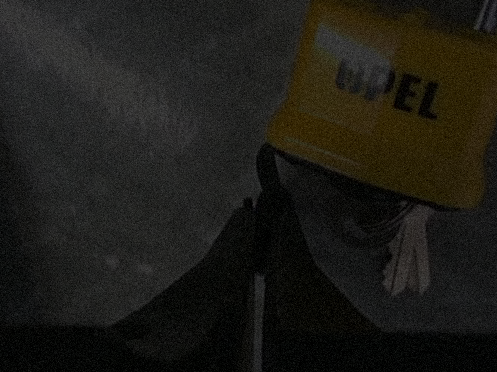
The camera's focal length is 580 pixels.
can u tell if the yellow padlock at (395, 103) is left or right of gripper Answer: right
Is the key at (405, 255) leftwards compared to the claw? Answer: no
